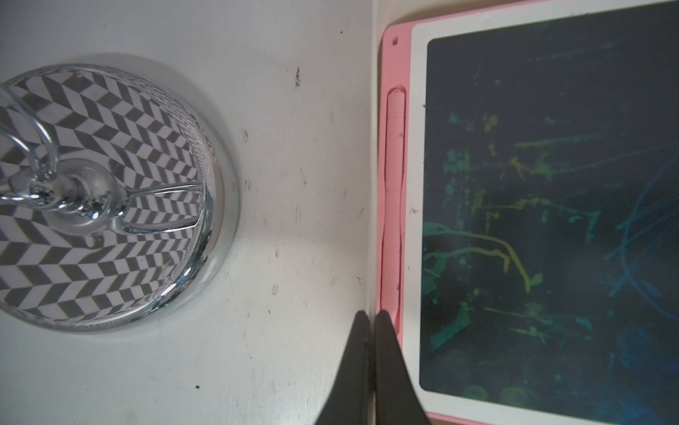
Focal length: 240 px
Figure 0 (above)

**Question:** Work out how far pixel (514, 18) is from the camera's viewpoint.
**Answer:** About 102 mm.

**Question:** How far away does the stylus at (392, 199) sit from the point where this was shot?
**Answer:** About 117 mm from the camera.

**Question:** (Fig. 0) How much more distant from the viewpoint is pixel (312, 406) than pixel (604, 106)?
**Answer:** Pixel (312, 406) sits 52 mm further back.

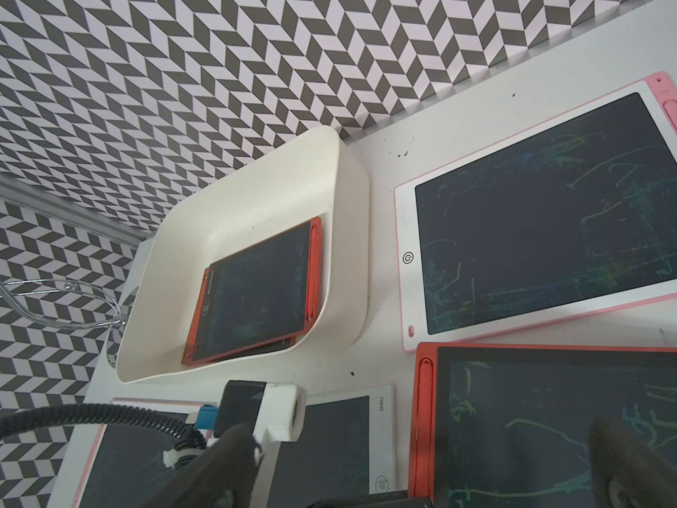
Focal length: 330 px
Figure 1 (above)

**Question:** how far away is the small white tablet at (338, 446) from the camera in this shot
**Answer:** Around 326 mm.

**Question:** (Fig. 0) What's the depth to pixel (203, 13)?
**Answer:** It's 169 mm away.

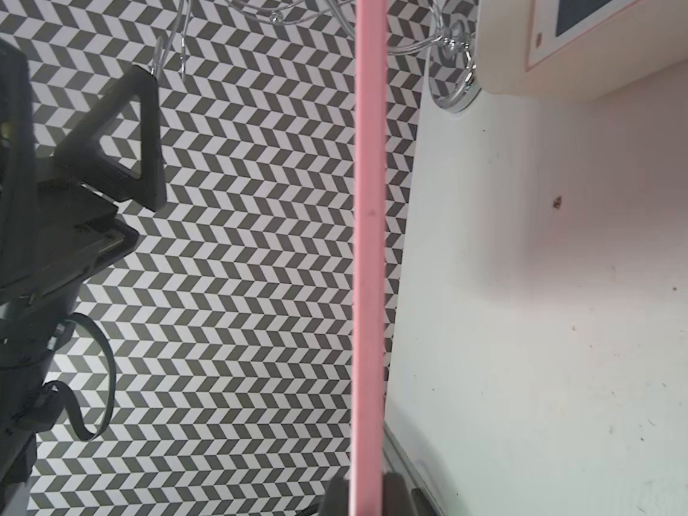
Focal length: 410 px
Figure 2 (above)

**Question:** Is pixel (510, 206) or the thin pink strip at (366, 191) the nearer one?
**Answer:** The thin pink strip at (366, 191), by the look of it.

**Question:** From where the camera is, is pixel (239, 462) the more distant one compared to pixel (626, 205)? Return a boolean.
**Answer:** True

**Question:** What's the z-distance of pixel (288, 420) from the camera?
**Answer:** Roughly 714 mm from the viewpoint.

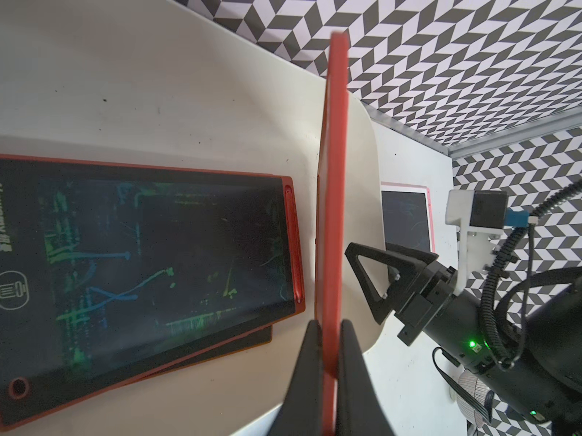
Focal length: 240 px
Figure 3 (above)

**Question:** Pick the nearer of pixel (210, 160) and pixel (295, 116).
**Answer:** That would be pixel (210, 160).

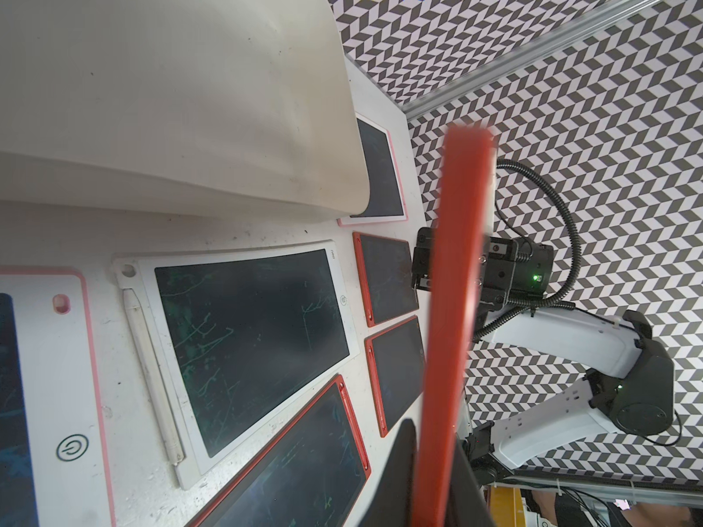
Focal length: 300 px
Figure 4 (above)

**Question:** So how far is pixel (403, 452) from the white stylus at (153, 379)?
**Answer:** Just about 215 mm.

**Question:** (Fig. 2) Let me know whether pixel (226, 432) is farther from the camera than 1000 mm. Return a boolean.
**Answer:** False

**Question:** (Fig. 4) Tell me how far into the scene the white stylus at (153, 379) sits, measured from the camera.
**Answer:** About 215 mm.

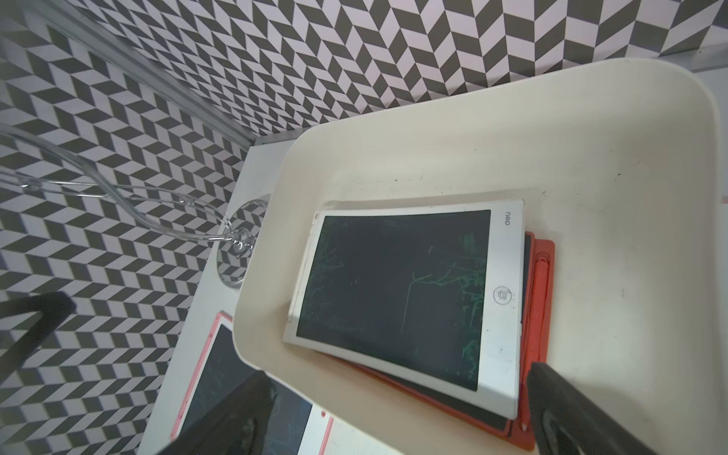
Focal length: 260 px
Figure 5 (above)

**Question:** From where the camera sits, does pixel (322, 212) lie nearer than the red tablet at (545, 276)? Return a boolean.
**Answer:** False

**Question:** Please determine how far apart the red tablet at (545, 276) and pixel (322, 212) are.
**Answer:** Looks like 265 mm.

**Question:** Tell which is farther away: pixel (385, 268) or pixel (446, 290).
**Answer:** Pixel (385, 268) lies farther out.

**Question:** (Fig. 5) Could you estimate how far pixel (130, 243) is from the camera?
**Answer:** 486 mm or so.

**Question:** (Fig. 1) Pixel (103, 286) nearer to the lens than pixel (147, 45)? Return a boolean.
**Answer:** False

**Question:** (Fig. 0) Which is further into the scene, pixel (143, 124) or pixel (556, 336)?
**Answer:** Pixel (143, 124) is further.

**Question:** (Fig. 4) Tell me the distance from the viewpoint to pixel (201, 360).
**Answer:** 244 mm.

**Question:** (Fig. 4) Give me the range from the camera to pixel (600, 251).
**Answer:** I'd estimate 685 mm.

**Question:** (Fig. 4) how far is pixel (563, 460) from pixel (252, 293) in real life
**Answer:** Close to 960 mm.

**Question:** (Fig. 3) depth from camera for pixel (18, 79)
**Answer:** Around 149 mm.

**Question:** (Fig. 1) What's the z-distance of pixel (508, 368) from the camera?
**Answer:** The depth is 232 mm.

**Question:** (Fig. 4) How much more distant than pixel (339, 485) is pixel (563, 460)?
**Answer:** Around 722 mm deeper.

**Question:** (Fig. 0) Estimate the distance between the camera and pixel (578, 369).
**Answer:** It's 103 mm away.

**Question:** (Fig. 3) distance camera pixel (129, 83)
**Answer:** About 185 mm from the camera.

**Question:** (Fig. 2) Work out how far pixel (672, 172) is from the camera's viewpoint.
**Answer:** 231 mm, roughly.

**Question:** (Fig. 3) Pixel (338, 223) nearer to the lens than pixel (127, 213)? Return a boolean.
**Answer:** True

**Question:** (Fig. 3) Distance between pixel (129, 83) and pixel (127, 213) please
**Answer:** roughly 93 mm

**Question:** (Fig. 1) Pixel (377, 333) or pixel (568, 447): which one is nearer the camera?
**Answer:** Pixel (568, 447) is closest.

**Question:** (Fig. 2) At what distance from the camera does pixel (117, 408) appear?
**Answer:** Approximately 627 mm.

